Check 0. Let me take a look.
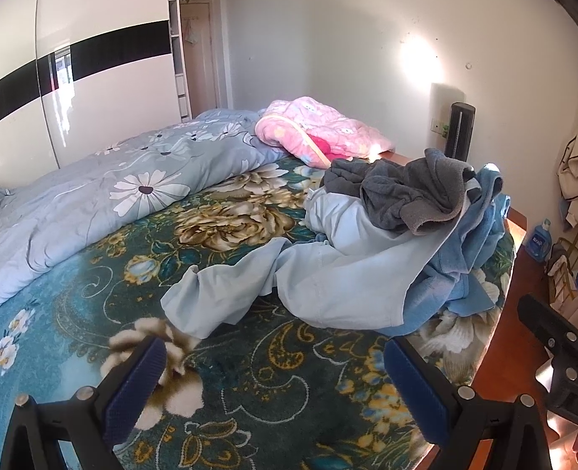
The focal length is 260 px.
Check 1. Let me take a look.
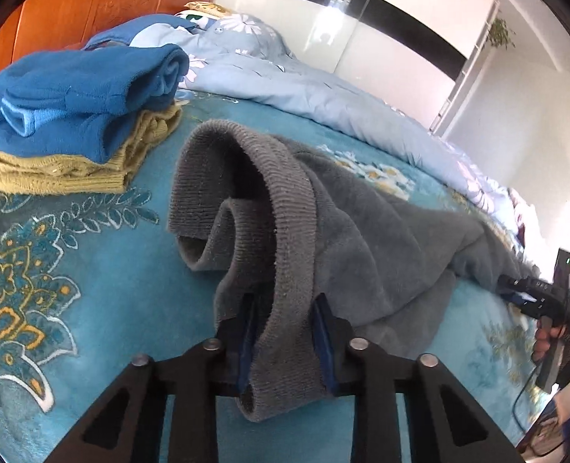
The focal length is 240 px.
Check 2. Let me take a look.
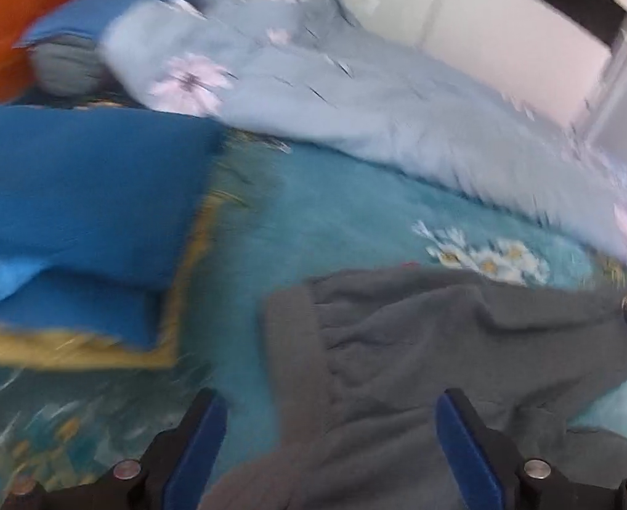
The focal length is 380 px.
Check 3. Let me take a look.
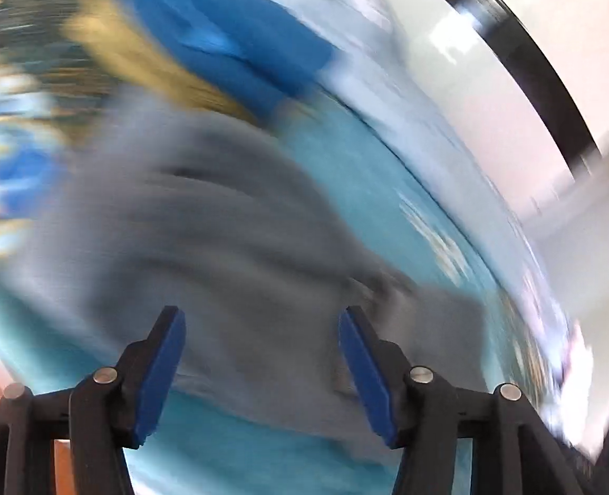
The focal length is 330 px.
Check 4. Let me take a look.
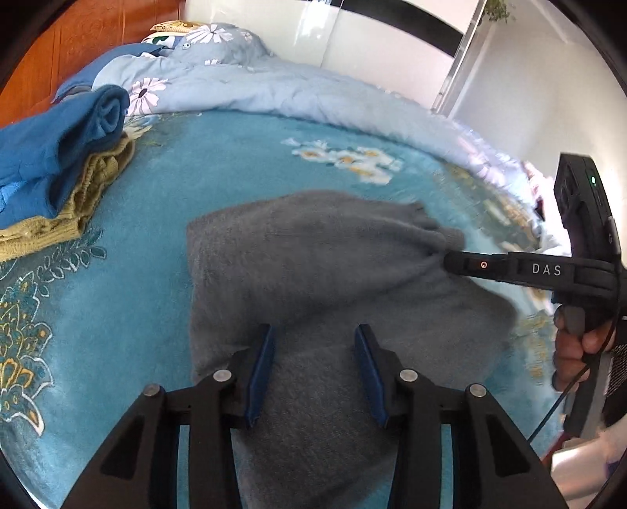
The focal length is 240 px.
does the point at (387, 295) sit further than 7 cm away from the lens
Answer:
yes
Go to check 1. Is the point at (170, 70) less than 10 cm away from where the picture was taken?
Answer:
no
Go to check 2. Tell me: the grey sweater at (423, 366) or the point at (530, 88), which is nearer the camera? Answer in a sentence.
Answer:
The nearer one is the grey sweater at (423, 366).
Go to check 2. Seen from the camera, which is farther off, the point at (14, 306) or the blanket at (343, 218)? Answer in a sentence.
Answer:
That would be the blanket at (343, 218).
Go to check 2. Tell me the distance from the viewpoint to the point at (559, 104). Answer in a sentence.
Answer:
It's roughly 162.4 cm from the lens.
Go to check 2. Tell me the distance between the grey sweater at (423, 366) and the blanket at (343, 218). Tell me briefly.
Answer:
approx 21.5 cm
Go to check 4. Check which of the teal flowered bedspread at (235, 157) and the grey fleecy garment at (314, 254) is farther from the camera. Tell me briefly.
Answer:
Probably the teal flowered bedspread.
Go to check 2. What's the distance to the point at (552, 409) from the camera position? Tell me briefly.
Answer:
28.1 cm from the camera.
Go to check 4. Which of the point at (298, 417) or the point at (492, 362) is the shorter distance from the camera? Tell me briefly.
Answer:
The point at (298, 417).
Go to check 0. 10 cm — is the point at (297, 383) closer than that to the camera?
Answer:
no
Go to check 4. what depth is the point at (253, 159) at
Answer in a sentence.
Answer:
It's 30.6 cm away.
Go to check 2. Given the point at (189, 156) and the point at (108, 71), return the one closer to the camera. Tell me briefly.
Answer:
the point at (189, 156)
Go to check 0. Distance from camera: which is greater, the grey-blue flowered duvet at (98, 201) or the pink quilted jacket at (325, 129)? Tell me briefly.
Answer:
Looks like the pink quilted jacket.
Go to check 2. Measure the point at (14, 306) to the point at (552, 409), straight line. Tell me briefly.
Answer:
44.0 cm or so.
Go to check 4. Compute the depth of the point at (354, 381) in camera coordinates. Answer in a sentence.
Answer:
The camera is 10.5 cm from the point at (354, 381).
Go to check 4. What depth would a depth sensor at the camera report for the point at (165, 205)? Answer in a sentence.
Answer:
It's roughly 21.3 cm from the lens.
